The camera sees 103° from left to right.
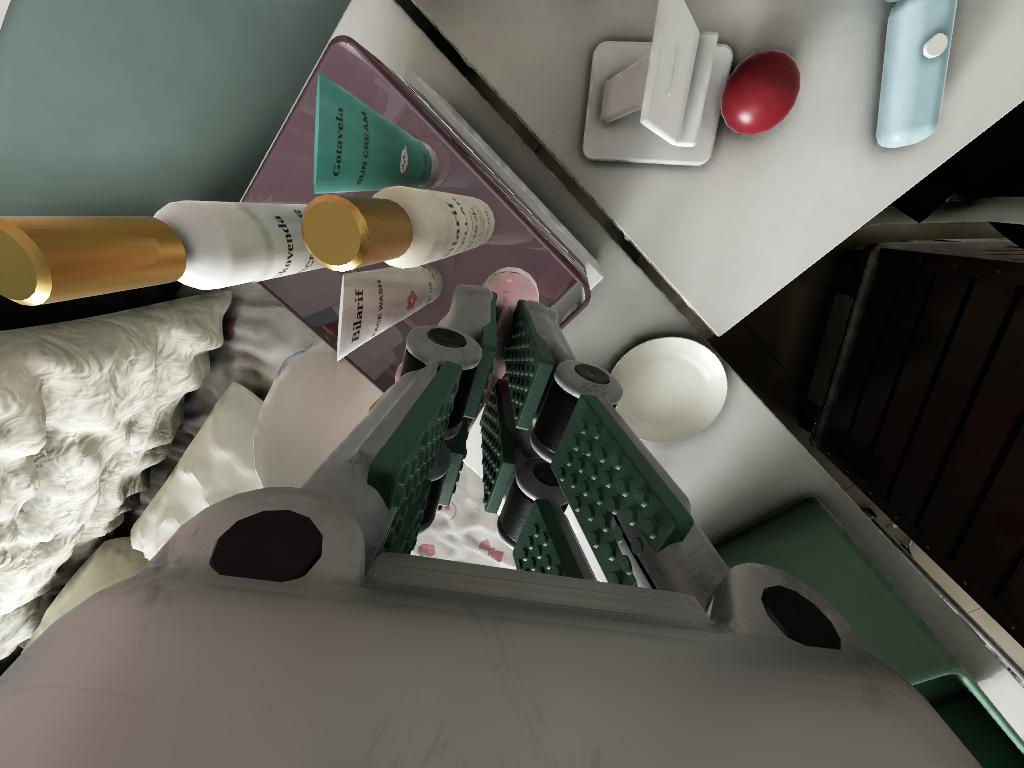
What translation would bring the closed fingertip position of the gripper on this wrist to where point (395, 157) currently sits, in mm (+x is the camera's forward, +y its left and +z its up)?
(106, 59, 130)

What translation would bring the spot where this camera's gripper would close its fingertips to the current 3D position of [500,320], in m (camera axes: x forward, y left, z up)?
(-0.015, -0.004, 0.018)

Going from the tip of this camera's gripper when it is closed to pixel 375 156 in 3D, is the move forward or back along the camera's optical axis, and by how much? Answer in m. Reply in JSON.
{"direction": "forward", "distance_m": 0.089}

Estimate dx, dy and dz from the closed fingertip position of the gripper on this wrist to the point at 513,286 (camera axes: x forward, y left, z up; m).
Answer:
(0.032, -0.008, 0.039)

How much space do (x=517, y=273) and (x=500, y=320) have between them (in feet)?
0.366

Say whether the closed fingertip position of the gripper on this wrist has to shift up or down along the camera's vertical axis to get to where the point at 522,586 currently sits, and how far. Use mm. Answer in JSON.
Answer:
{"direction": "down", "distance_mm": 21}

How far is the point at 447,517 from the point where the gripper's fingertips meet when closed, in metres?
0.868

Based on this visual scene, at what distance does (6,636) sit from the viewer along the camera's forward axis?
1019 mm

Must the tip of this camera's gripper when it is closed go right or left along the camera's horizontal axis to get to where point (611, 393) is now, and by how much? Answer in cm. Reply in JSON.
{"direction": "right", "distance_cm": 2.9}

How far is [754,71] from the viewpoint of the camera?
0.298 m

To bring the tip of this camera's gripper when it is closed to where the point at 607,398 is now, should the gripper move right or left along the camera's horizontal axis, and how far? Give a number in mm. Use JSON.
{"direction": "right", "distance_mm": 27}

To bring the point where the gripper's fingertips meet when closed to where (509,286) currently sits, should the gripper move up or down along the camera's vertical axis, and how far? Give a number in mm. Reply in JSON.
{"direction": "up", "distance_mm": 38}

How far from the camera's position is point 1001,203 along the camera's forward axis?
444 millimetres

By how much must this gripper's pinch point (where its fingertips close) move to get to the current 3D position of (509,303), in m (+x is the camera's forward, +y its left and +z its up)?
(-0.004, -0.007, 0.025)

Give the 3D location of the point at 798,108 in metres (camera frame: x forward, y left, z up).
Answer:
(0.335, -0.235, 0.226)

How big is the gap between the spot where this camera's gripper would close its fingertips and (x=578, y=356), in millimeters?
334

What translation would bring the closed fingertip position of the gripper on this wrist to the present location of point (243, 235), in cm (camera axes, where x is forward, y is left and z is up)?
(4.7, 10.8, 6.4)

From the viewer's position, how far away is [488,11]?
33.9 cm
